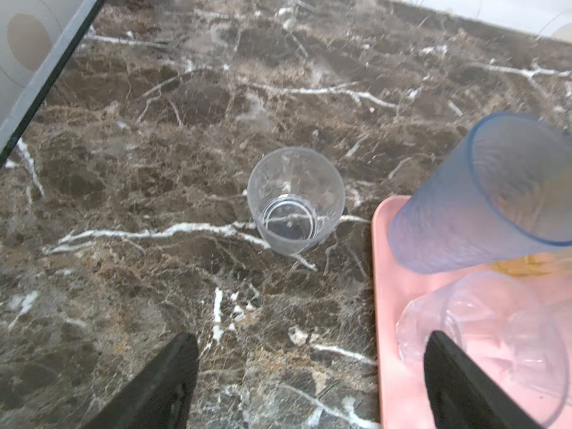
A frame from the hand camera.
<question>If someone wants to set a spoon beside the frosted tumbler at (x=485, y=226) on the side opposite the gripper, which side, left or right, in the camera's view should they use?</question>
<answer>right</answer>
<question>In the camera image, does the frosted tumbler fail to be on the gripper's right?</question>
<answer>no</answer>
